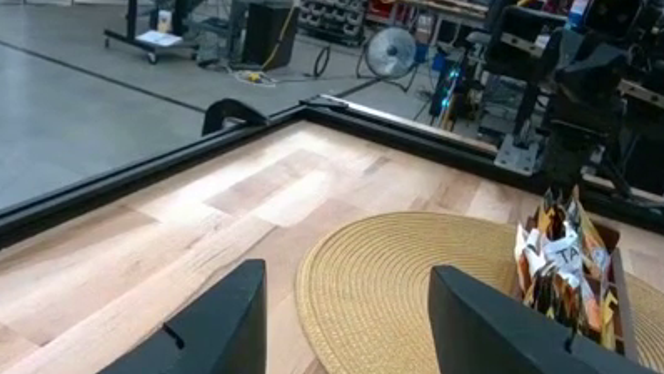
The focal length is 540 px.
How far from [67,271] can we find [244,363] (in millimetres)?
301

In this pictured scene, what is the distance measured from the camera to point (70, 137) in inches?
87.04

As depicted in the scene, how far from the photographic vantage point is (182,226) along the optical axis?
1.321 feet

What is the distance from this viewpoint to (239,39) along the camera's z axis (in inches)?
139.27

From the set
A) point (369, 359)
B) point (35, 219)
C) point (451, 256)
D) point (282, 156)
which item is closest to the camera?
point (369, 359)

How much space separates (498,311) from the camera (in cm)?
8.3

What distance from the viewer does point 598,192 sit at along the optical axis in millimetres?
616

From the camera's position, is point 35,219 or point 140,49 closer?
point 35,219

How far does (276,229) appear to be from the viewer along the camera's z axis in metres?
0.420

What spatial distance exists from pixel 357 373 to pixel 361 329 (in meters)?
0.036

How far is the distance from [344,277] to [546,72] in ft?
0.837

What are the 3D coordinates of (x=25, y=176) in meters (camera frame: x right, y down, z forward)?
(-1.092, -0.039, 1.865)

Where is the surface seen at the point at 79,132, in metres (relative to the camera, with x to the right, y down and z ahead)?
(-1.084, -0.232, 2.258)

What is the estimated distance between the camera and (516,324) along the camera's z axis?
79mm

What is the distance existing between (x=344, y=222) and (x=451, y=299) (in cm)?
36.3

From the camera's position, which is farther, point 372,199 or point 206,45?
point 206,45

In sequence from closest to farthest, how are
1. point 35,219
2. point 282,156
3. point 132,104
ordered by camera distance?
point 35,219, point 282,156, point 132,104

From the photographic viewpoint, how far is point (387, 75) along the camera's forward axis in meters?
3.606

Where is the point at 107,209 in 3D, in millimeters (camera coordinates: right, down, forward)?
(-175, 17, 410)

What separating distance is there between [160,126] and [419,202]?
7.137ft

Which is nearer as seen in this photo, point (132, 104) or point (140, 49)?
point (132, 104)

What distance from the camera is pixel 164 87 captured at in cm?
291.3

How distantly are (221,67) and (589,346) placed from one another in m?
3.631
